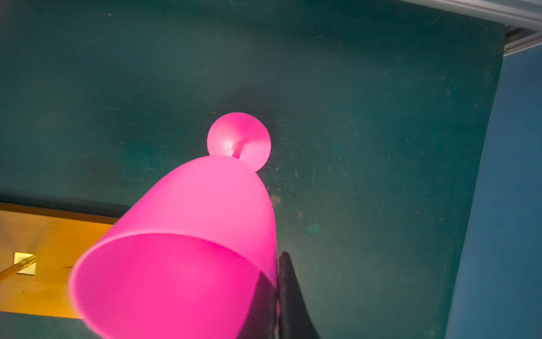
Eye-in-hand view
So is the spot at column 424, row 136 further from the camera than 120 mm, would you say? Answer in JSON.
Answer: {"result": true}
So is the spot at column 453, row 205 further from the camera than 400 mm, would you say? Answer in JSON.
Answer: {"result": false}
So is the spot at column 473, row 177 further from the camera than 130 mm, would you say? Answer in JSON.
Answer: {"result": true}
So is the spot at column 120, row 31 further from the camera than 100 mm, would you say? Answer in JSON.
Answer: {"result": true}
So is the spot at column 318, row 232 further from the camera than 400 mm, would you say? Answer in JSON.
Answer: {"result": false}
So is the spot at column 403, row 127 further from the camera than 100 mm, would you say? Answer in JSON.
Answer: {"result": true}
